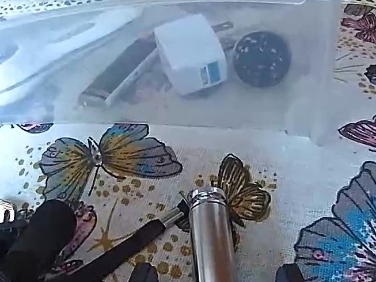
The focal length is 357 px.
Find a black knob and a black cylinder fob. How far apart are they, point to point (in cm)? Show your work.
Black knob: pixel (262, 59), depth ≈ 14.0 cm
Black cylinder fob: pixel (27, 253), depth ≈ 12.0 cm
Difference in the image plane ≈ 12.0 cm
Depth difference = 14.0 - 12.0 = 2.0 cm
Straight-line distance = sqrt(difference in the image plane^2 + depth difference^2) = sqrt(12.0^2 + 2.0^2) = 12.2 cm
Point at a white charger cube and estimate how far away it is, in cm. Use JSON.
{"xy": [192, 54], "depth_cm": 14.4}
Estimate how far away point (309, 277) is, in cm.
12.4
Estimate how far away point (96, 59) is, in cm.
15.4
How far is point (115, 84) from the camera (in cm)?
16.5
